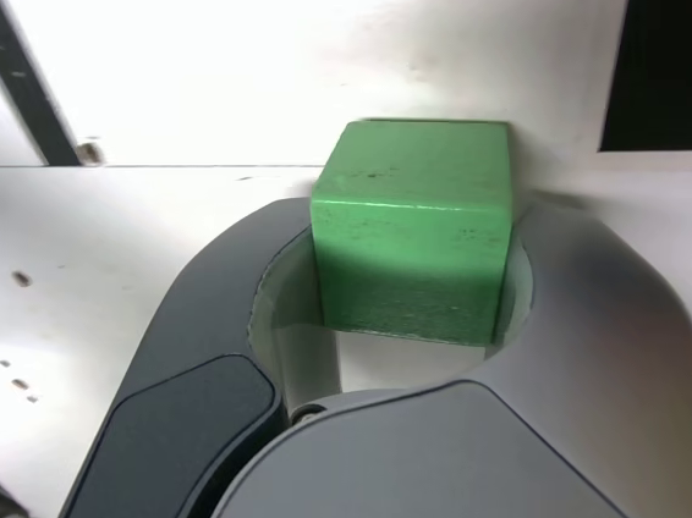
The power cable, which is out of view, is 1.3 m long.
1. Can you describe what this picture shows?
A green cube sits between the curved grey fingers of a gripper, over a pale, scuffed surface with dark areas near the upper corners.
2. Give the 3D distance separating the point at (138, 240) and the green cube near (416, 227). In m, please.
0.134
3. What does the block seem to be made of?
It looks like painted wood, though the paint makes it hard to be certain.
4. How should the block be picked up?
Close the fingers evenly on its two opposite flat sides, then lift it straight up.
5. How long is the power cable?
1.3 m
